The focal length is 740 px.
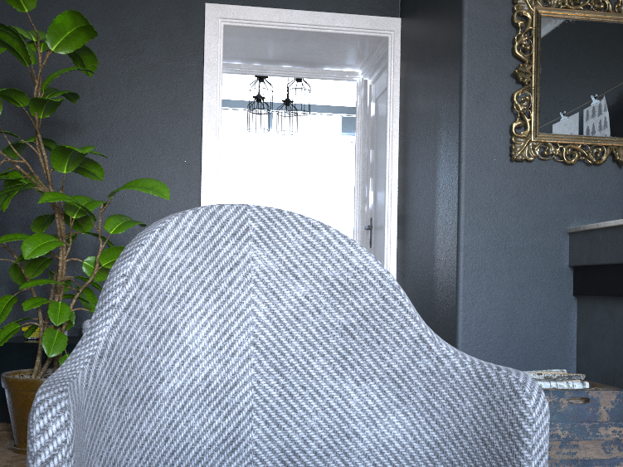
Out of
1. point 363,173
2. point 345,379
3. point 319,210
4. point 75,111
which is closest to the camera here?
point 345,379

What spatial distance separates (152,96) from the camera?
166 inches

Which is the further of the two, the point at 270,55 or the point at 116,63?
the point at 270,55

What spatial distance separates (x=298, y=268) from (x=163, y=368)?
0.87ft

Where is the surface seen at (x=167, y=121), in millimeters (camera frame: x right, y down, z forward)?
(-810, -630, 4217)

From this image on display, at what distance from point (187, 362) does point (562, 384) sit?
2126 mm

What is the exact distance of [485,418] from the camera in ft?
3.29

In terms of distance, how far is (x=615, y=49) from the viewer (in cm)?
335

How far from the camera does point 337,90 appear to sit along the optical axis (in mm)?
8774

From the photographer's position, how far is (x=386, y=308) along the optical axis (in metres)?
1.12

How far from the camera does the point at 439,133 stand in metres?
3.56

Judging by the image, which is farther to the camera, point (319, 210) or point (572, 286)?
point (319, 210)

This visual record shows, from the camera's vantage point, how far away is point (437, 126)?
3592 mm

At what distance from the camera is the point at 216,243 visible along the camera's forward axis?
1112mm

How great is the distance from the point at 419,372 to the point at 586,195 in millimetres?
2501

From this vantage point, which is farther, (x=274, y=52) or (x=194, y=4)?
(x=274, y=52)

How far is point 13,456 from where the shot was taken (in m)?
2.83

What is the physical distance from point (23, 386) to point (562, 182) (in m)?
2.43

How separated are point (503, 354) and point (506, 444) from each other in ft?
7.64

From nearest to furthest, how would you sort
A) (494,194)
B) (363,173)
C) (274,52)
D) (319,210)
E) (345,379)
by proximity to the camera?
(345,379)
(494,194)
(274,52)
(363,173)
(319,210)

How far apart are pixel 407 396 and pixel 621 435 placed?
74.9 inches

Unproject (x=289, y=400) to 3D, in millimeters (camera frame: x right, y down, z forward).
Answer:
(-33, 254, 1110)

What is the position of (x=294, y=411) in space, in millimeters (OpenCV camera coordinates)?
(-27, 272, 1110)
